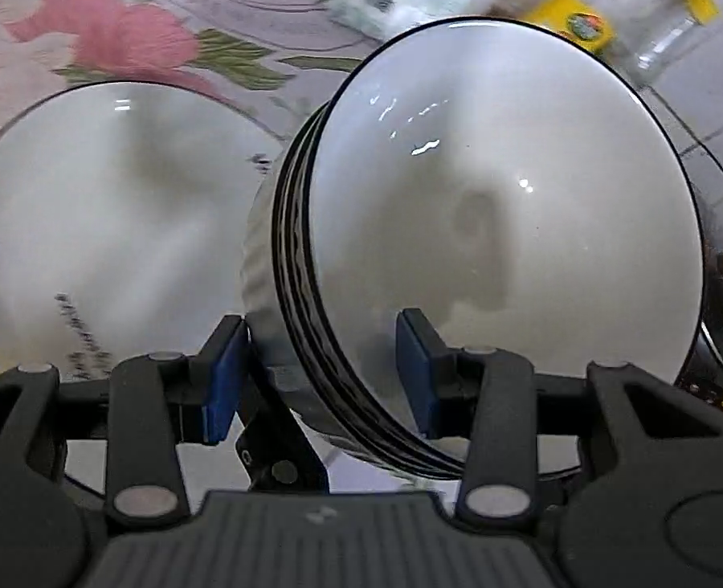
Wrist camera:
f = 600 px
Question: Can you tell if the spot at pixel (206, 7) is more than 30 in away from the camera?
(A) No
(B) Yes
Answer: A

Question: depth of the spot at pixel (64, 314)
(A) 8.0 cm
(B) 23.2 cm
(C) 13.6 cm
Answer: B

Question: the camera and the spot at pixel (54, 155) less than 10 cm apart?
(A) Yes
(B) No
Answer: B

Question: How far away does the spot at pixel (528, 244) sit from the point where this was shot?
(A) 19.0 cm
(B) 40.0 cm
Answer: A

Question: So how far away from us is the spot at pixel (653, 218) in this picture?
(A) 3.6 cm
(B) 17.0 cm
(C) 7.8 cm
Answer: B

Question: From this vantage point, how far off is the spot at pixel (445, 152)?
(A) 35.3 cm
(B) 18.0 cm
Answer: B

